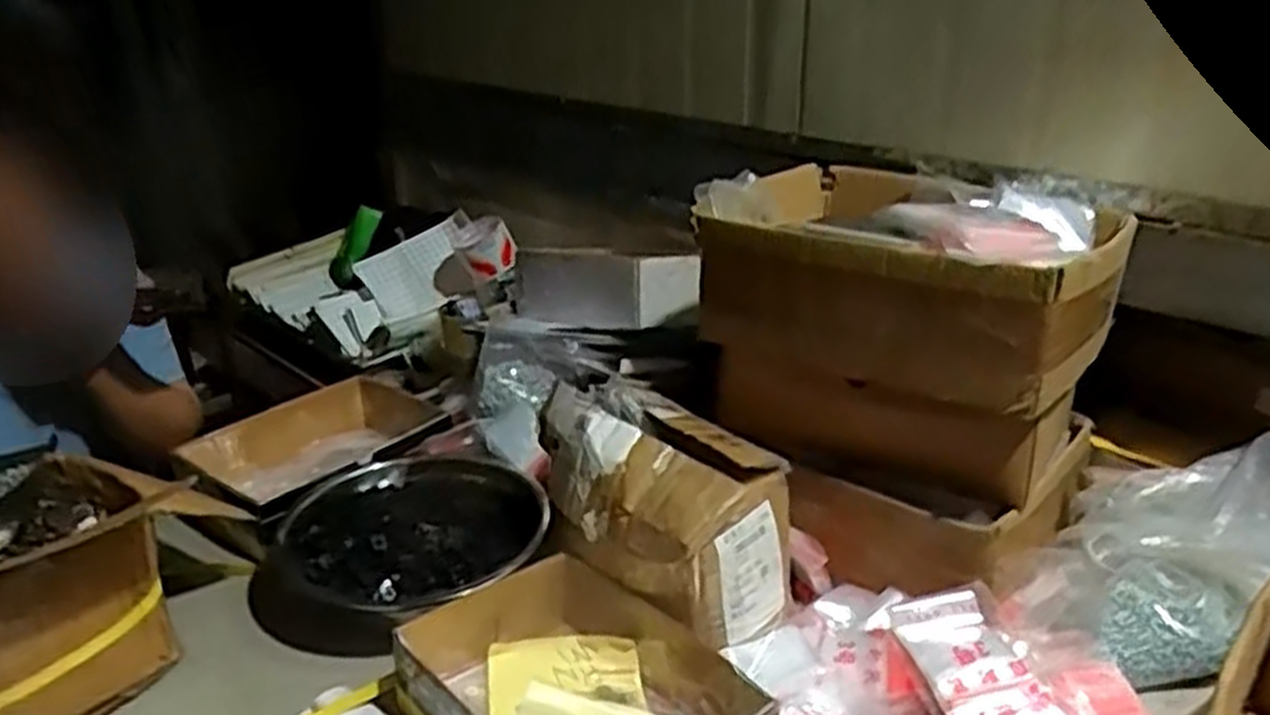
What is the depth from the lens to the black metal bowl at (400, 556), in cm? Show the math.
Opposite edges: (261, 628), (511, 466)
Actual span parallel to the image plane ≈ 27.7 cm
Span in pixels = √((511 − 261)² + (628 − 466)²) = 298 px
Focal length ≈ 930 px
Distance from the camera = focal length × actual span / span in pixels = 930 × 27.7 / 298 = 86.4 cm
